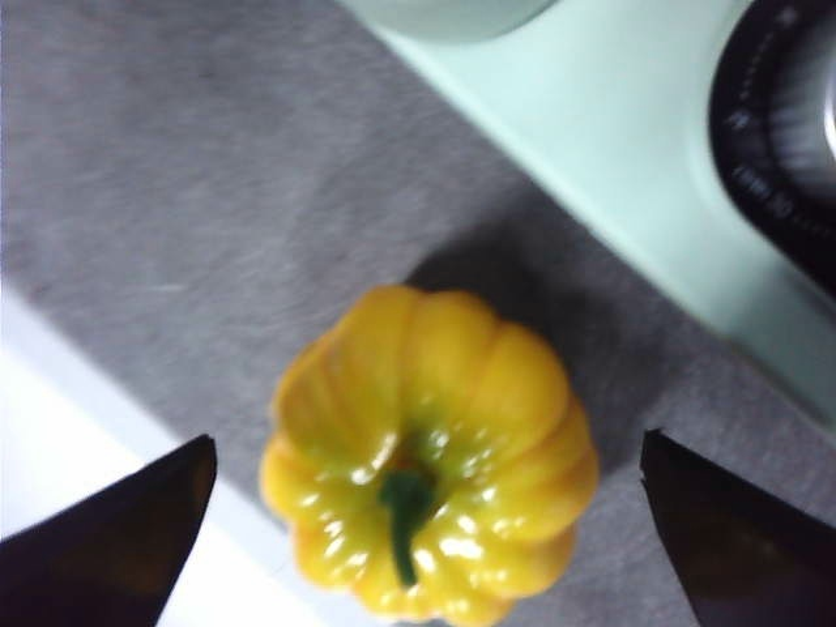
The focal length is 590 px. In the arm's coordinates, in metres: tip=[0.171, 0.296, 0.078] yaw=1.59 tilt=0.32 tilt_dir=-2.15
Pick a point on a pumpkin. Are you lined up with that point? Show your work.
Pumpkin: pixel (431, 451)
Going straight down, the gripper lands at: (435, 449)
Gap right in the picture: about -0.001 m
Gap up in the picture: about -0.001 m
Picture right, in the arm's axes = (cos(yaw), sin(yaw)) = (cos(1.59), sin(1.59)) = (-0.019, 1.000)
Picture up, in the arm's axes = (-sin(yaw), cos(yaw)) = (-1.000, -0.019)
Move = gap right * picture right + gap up * picture up = -0.001 * (-0.019, 1.000) + (-0.001) * (-1.000, -0.019) = (0.001, -0.001) m
Goal = tip + move = (0.171, 0.296) + (0.001, -0.001) = (0.172, 0.295) m
Length of the move = sqrt(0.001^2 + (-0.001)^2) = 0.001 m
Lined up (within 0.02 m)? 0.001 < 0.02, so yes
